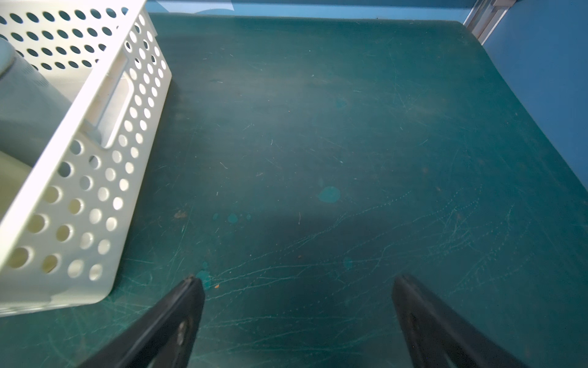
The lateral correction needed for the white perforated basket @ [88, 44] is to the left.
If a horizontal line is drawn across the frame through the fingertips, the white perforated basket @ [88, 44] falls above it.
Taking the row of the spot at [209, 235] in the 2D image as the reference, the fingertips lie below it.
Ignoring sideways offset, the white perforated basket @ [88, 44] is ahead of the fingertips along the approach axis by 20.8 cm.
